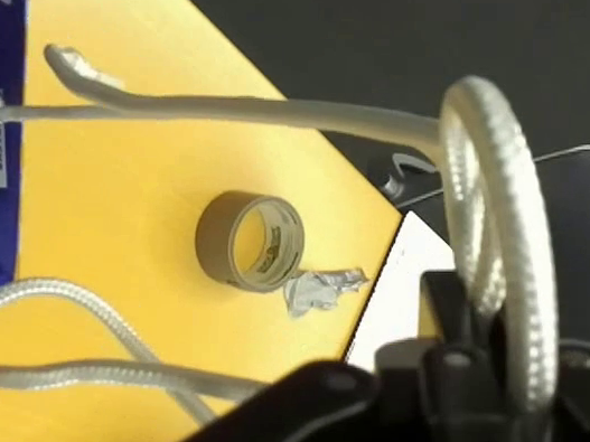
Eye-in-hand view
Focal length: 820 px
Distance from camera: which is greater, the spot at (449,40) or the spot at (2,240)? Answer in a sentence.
The spot at (449,40) is deeper.
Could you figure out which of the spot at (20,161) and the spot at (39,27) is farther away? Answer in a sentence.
The spot at (39,27) is further away.
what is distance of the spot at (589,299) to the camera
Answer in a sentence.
It's about 110.3 cm away.
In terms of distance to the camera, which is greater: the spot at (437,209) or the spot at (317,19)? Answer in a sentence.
My answer is the spot at (317,19).
